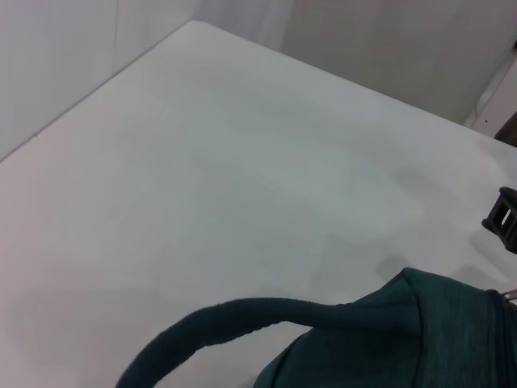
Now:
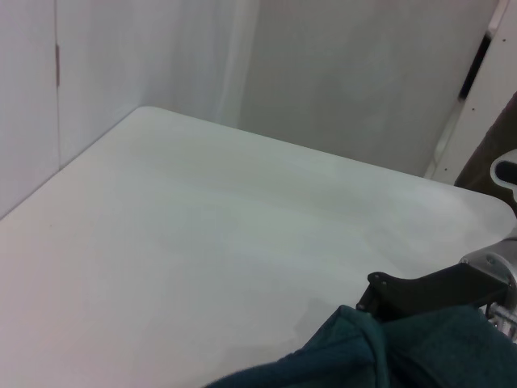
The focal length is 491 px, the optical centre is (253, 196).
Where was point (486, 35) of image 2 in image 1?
out of view
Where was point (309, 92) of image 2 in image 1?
[359, 23]
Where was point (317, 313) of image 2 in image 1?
[348, 243]
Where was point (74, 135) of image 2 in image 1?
[131, 42]
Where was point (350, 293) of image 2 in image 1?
[381, 229]
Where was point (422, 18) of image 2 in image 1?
out of view
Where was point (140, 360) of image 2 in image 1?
[184, 262]
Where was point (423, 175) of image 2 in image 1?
[464, 125]
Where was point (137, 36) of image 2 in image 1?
out of view
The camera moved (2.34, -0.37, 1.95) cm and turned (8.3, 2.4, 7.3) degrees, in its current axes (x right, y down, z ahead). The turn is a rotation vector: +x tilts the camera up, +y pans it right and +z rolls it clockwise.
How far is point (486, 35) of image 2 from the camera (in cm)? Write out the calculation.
Match in image 1: out of view, so can't triangulate
Depth by eye ≈ 145.2 cm
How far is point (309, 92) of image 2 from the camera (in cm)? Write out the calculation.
Match in image 1: (359, 23)
Lens distortion: small
With the camera's turn undone = (359, 23) rotated by (-8.3, -2.4, -7.3) degrees = (317, 90)
Shift in x = 317 − 309 = 8 px, too small to triangulate
Depth by eye ≈ 158.6 cm
